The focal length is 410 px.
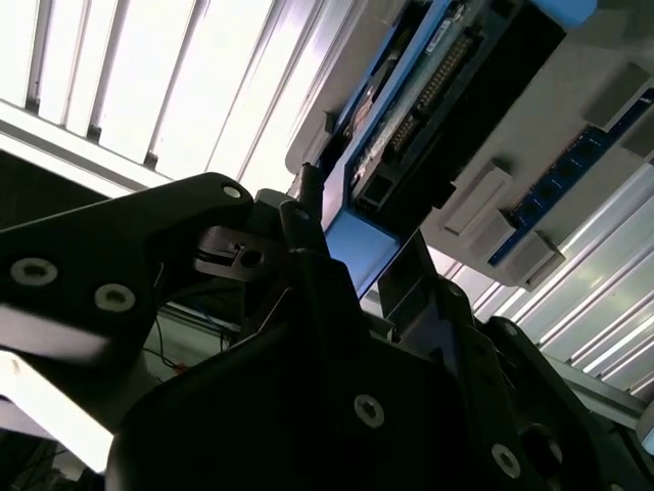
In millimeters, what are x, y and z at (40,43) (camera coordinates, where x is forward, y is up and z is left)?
(242, 120, 172)

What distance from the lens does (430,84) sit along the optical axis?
0.349ft

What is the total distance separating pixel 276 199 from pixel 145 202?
42mm

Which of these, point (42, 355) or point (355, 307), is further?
point (355, 307)

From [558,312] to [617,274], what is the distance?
0.174 feet

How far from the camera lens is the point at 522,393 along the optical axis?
102 millimetres

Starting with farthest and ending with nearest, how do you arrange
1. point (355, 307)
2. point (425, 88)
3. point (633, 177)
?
point (633, 177)
point (425, 88)
point (355, 307)

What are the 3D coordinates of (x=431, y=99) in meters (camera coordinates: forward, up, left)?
(0.107, 0.038, -0.028)

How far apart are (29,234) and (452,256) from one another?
0.911 ft

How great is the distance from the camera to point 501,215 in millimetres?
279

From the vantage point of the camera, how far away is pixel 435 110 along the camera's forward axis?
108 millimetres

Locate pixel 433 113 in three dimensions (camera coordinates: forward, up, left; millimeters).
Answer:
(108, 35, -29)

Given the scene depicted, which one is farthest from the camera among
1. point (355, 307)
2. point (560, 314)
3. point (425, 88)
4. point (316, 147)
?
point (560, 314)

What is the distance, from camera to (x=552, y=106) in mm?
247

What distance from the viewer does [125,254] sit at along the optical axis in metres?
0.073

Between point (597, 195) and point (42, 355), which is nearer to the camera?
point (42, 355)

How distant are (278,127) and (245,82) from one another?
1.33 inches

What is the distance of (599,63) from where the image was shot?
235 millimetres

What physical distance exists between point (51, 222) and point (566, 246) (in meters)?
0.328

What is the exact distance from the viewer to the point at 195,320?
4.117 feet

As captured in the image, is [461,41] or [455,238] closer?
[461,41]

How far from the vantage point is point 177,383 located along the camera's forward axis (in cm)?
6.2

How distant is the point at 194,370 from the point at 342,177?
0.089 meters
